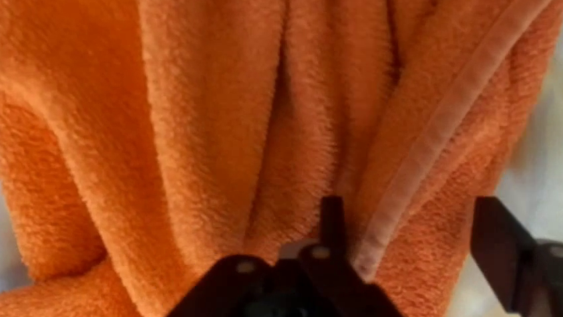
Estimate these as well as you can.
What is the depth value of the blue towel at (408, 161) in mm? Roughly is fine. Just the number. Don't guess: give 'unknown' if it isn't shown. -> unknown
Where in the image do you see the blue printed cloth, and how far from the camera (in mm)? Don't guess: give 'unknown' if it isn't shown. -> unknown
